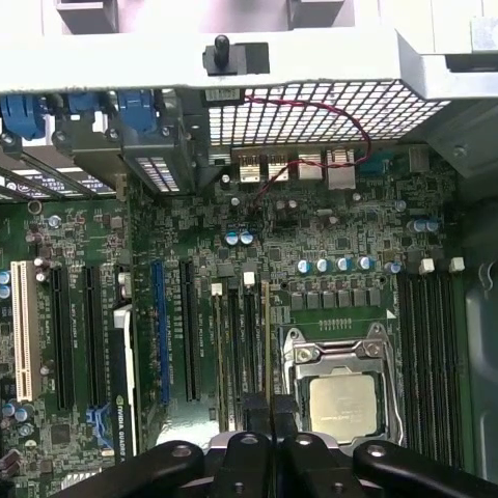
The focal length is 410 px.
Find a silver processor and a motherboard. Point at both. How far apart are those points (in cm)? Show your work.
Silver processor: at (343, 404), depth ≈ 26.5 cm
Motherboard: at (327, 249), depth ≈ 27.4 cm
Gap across the image ≈ 10.0 cm
Depth gap = 27.4 − 26.5 = 0.9 cm
Total distance = √(gap across the image² + depth gap²) = √(10.0² + 0.9²) = 10.0 cm
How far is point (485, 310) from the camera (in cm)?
26.6
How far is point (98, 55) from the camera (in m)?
0.119
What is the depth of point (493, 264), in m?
0.251
